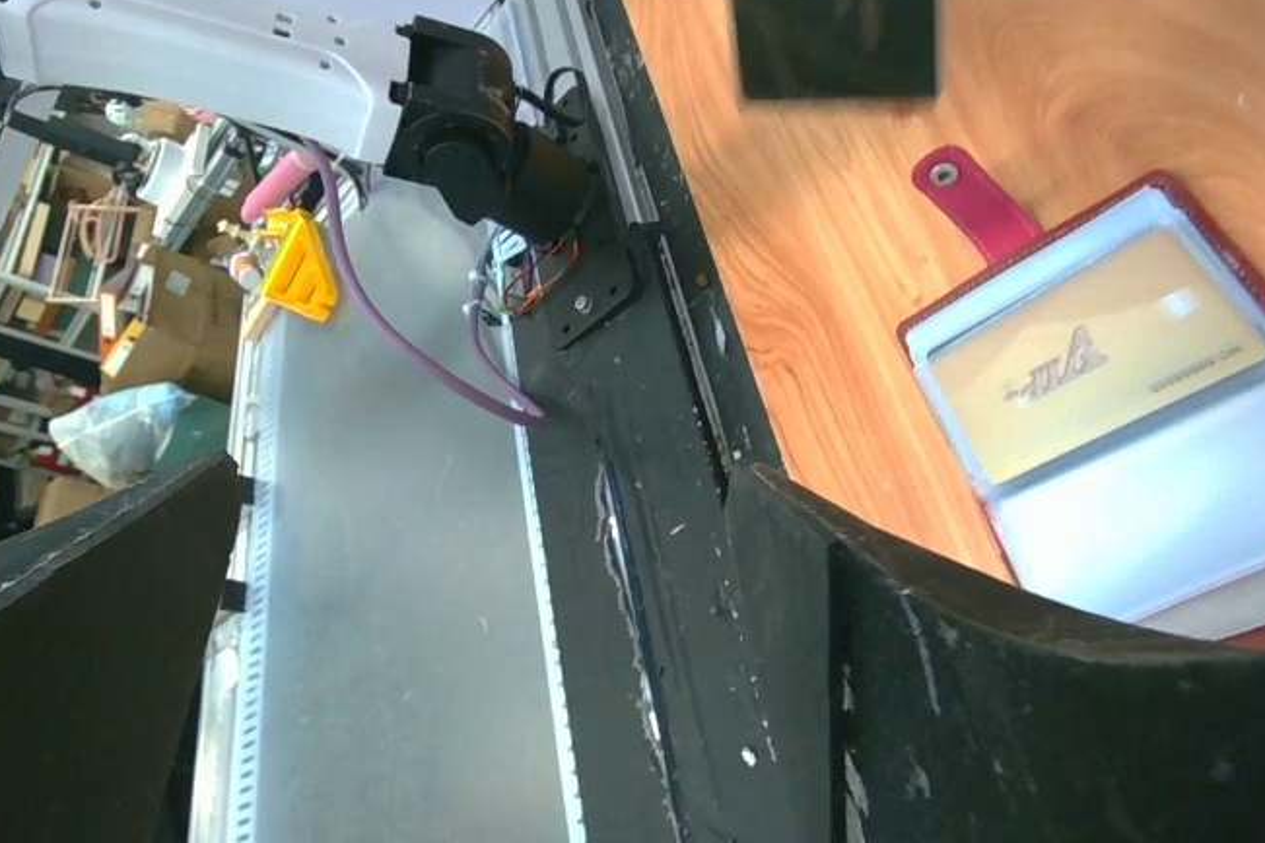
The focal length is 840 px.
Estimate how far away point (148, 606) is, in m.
0.113
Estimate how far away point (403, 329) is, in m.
0.695
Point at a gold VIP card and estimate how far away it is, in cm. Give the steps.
Location: (1135, 333)
Opposite edges: (1061, 282), (1132, 423)
Span in the image = √((1132 - 1061)² + (423 - 282)²) = 158 px
Physical span ≈ 5.5 cm
Depth = focal length × physical span / span in the image = 840 × 5.5 / 158 = 29.2 cm
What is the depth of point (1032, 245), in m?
0.307
